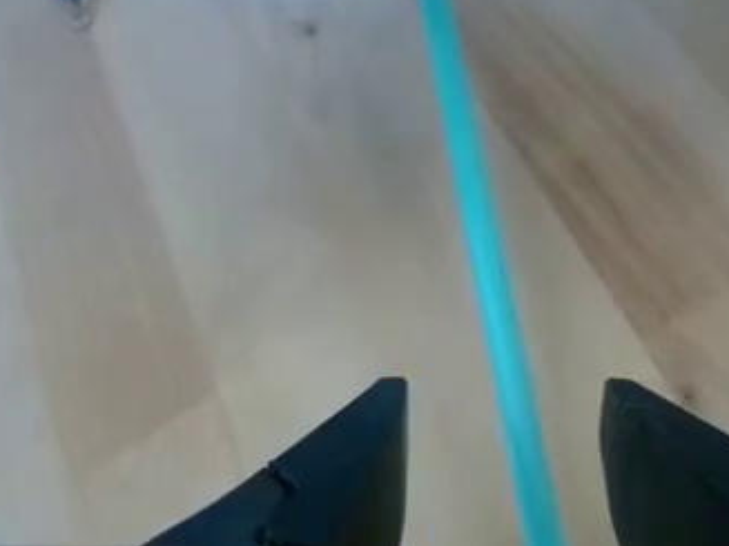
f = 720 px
### Tell me the distance from the camera to the cyan pencil at <480, 217>.
0.17 metres

### What's the camera's distance to the point at <248, 261>?
0.20 metres

### How much greater is the camera distance to the point at <705, 39> than to the point at <364, 404>?
0.07 metres

### how far is the cyan pencil at <480, 217> from the point at <634, 342> in real life
0.05 metres

